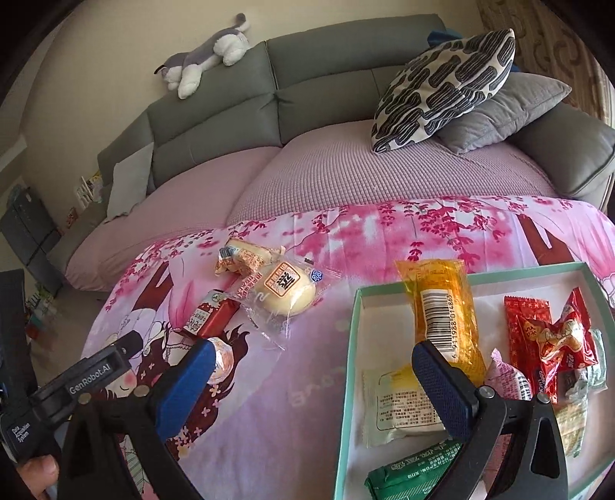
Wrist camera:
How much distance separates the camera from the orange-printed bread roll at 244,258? about 10.8 inches
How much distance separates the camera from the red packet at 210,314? about 10.0 inches
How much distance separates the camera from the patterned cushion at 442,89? about 11.5 inches
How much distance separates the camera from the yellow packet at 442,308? about 5.6 inches
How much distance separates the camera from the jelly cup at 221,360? about 8.6 inches
